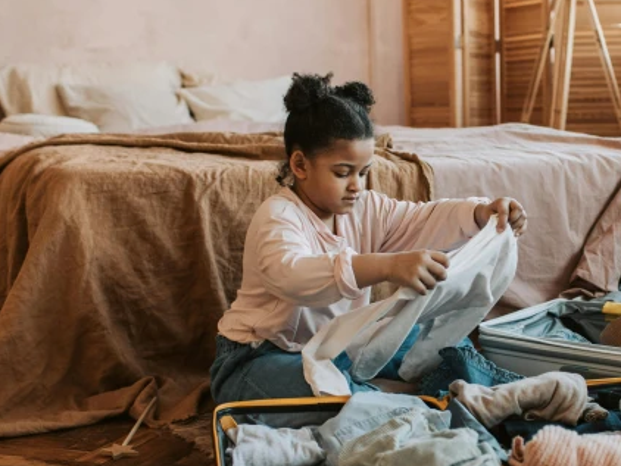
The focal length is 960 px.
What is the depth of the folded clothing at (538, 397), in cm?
164.9
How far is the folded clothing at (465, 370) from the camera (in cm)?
187.7
